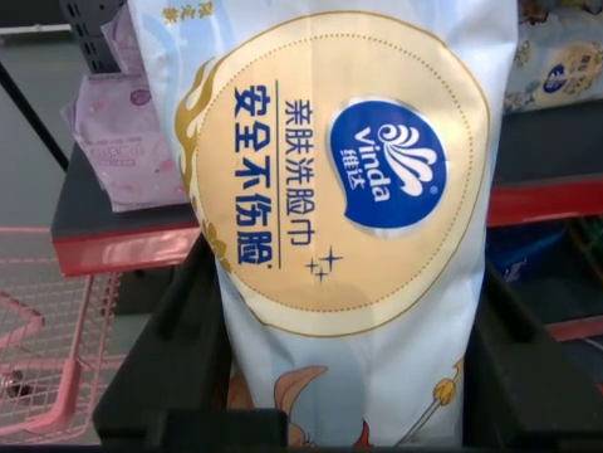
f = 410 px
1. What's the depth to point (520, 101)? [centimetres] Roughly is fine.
47
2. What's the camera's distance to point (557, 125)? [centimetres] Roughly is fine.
47
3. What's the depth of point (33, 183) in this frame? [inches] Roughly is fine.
67
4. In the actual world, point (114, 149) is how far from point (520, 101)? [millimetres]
421
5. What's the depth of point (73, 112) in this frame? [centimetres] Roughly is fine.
33
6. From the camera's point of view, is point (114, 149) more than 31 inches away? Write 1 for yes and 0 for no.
0
